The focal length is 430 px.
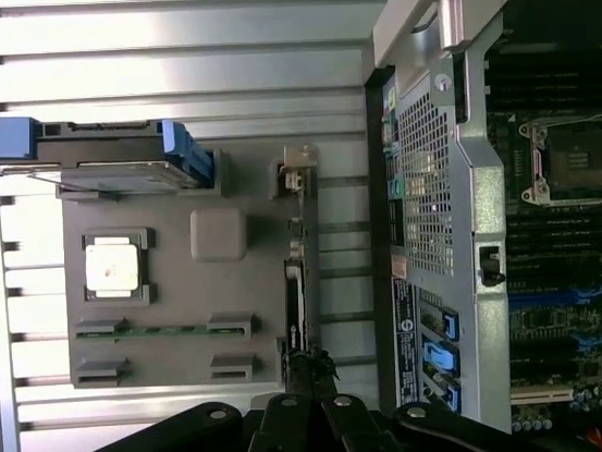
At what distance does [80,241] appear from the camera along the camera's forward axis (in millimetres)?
357

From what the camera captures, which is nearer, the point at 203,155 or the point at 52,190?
the point at 203,155

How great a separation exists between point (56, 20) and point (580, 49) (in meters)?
0.45

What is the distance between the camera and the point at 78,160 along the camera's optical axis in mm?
214

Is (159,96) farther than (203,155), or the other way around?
(159,96)

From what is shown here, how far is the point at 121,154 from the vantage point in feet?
0.70

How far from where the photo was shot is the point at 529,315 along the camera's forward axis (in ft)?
1.21

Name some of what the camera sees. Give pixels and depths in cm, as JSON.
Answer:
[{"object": "gpu", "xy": [298, 290], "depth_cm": 29.4}]

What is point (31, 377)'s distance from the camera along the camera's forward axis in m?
0.37

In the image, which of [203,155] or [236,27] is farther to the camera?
[236,27]

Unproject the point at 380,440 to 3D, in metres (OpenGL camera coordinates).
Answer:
(0.016, -0.044, -0.086)

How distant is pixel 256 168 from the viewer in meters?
0.37

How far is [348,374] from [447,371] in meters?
0.15

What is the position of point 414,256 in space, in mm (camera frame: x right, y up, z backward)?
(80, -22, -305)

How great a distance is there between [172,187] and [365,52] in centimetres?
19.3

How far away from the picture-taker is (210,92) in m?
0.37

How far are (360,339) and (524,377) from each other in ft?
0.47

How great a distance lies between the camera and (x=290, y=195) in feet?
1.20
